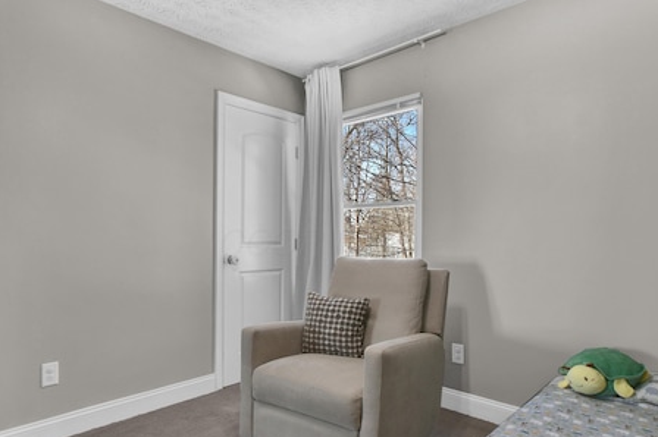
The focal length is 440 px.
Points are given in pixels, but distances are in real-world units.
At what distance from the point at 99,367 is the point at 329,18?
8.13 ft

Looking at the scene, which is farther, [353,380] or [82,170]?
[82,170]

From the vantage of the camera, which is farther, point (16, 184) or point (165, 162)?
point (165, 162)

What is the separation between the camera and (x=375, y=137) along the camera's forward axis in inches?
131

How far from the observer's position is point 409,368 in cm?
188

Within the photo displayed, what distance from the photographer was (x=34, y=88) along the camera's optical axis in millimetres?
2242

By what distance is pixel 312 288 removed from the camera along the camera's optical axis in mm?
3350

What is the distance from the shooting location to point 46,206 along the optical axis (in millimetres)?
2264

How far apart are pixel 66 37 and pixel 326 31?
152cm

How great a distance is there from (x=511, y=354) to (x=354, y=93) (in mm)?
2112

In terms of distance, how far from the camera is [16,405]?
2100 millimetres

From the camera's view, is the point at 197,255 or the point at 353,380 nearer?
the point at 353,380

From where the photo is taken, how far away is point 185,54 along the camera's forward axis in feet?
9.58

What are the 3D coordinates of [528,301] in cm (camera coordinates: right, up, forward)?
(110, -47, 246)

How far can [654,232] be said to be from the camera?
6.90 feet

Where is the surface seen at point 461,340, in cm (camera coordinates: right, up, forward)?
(82, -76, 270)

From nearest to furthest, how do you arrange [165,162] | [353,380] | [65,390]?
[353,380] → [65,390] → [165,162]

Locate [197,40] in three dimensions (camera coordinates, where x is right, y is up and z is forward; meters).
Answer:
(-0.89, 1.19, 2.99)

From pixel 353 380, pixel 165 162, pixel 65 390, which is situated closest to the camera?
pixel 353 380

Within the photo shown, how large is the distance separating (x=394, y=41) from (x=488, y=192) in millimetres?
1237

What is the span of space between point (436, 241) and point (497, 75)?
3.42 ft

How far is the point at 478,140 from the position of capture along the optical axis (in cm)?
271

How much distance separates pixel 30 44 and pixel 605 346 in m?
3.27
